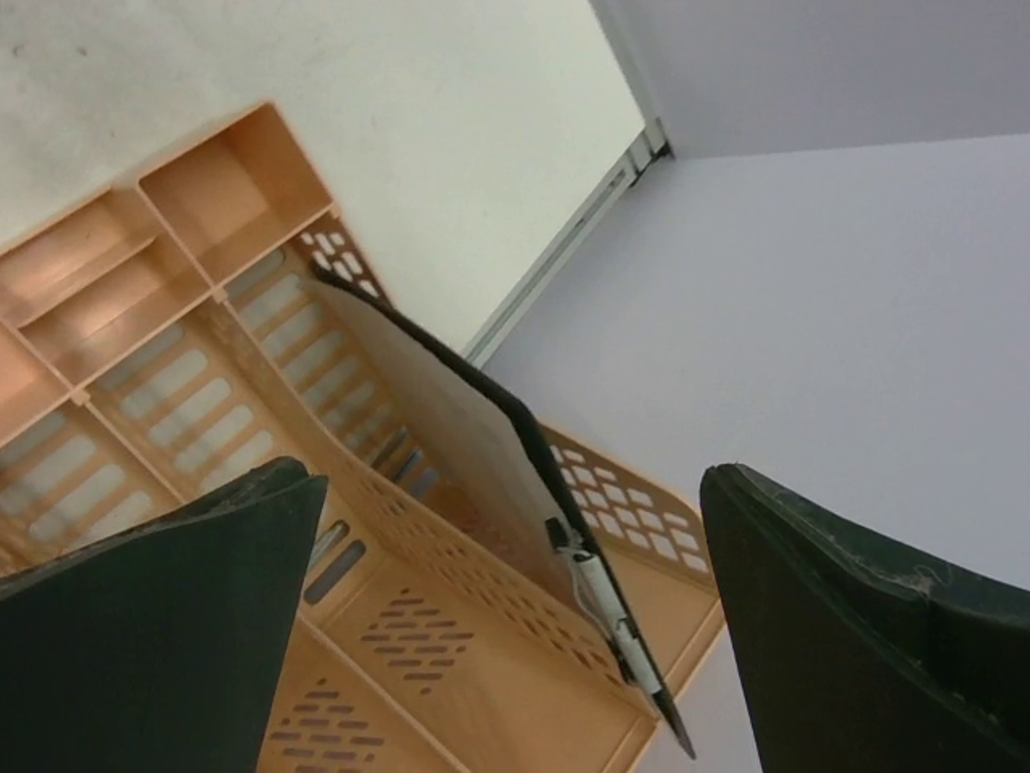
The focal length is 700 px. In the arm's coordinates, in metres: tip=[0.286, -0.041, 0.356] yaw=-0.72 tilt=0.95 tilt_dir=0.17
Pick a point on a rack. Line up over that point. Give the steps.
Rack: at (50, 374)
Spot straight below the gripper: (118, 334)
Gap right in the picture ≈ -0.043 m
Gap up in the picture ≈ -0.011 m
Picture right, in the arm's axes = (cos(yaw), sin(yaw)) = (cos(-0.72), sin(-0.72)) = (0.752, -0.659)
Picture up, in the arm's axes = (-sin(yaw), cos(yaw)) = (0.659, 0.752)
Move = gap right × picture right + gap up × picture up = -0.043 × (0.752, -0.659) + (-0.011) × (0.659, 0.752) = (-0.040, 0.020) m
New position = tip + move = (0.286, -0.041) + (-0.040, 0.020) = (0.246, -0.021) m
Length of the move = √((-0.040)² + 0.020²) = 0.045 m
Lined up to begin with (within 0.02 m)? 0.045 ≥ 0.02, so no
